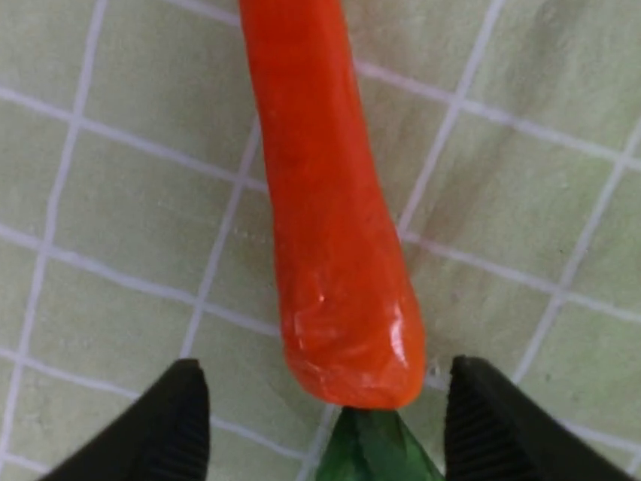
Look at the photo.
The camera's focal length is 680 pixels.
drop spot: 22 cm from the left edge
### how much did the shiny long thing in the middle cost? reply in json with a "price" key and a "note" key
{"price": null, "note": "can't tell the price from a photo"}

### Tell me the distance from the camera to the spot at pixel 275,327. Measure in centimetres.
20.1 centimeters.

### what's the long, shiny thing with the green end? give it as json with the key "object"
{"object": "a red-orange carrot or pepper shape, probably a toy"}

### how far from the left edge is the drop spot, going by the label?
22 cm

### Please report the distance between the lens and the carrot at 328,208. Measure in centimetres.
15.9 centimeters.

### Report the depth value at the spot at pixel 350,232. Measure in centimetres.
15.9 centimeters.

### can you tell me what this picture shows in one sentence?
a glossy red-orange carrot- or pepper-shaped thing with a green end lies on a greenish surface with pale grid lines, with two dark gripper fingers at the bottom.

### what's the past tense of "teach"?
taught

